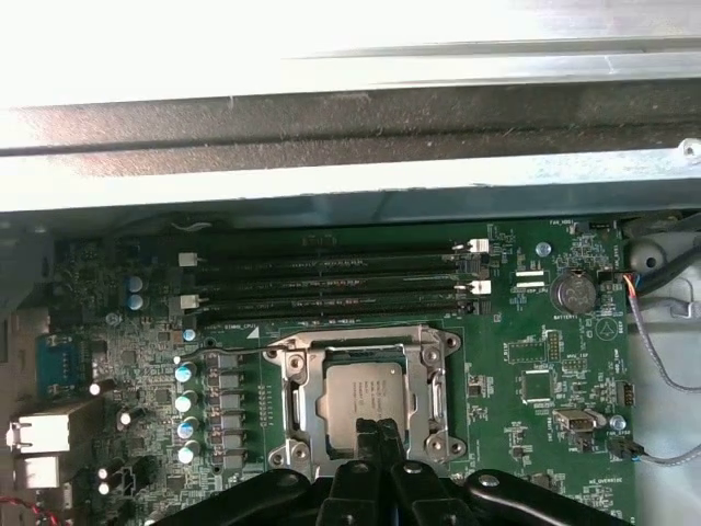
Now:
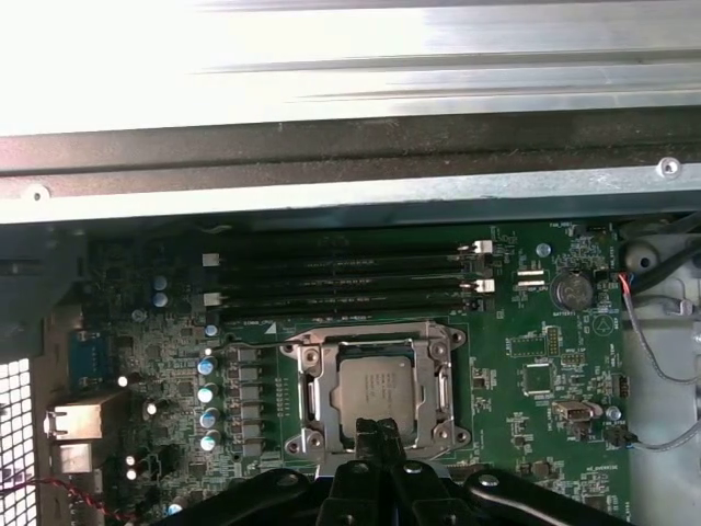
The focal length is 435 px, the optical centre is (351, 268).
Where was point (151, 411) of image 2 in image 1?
[125, 420]
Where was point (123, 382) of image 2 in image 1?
[95, 390]
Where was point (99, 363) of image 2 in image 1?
[70, 369]
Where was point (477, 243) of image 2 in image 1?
[472, 242]
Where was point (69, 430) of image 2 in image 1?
[34, 442]
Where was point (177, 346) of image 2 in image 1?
[154, 352]
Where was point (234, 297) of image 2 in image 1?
[214, 299]
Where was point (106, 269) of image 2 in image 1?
[79, 269]
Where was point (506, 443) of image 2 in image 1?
[504, 454]
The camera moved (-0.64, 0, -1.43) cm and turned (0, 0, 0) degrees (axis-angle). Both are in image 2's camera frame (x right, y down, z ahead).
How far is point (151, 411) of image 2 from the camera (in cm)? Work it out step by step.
Match in image 1: (125, 420)
Lens distortion: small
Corrected for the turn = (125, 420) rotated by (0, 0, 0) degrees = (125, 420)
Shift in x = 125 − 151 = -26 px
Pixels from centre = 125 − 351 = -226 px
Depth = (focal length × move right − pixels from centre × move ahead) / shift = (435 × (-0.64) − (-226) × (-1.43)) / (-26) = (-278.4 − 323.18) / (-26) = -601.58 / (-26) = 23.1 cm
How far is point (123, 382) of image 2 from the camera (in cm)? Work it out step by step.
Match in image 1: (95, 390)
Lens distortion: small
Corrected for the turn = (95, 390) rotated by (0, 0, 0) degrees = (95, 390)
Shift in x = 95 − 123 = -28 px
Pixels from centre = 95 − 351 = -256 px
Depth = (focal length × move right − pixels from centre × move ahead) / shift = (435 × (-0.64) − (-256) × (-1.43)) / (-28) = (-278.4 − 366.08) / (-28) = -644.48 / (-28) = 23.0 cm
